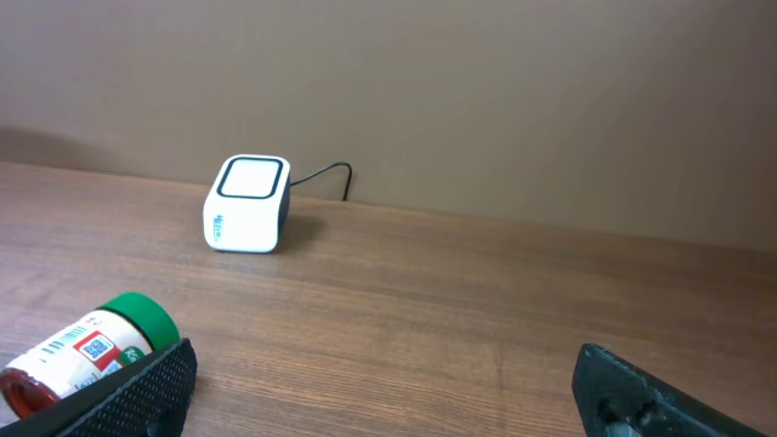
### Estimate how much forward motion is left before the fingertips draw level with the green lid at pixel column 134, row 305. (in meters)
0.161

### Estimate how far the green lid at pixel column 134, row 305 sits to the left or right of the gripper tips. (in meters) Positive means right.
-0.185

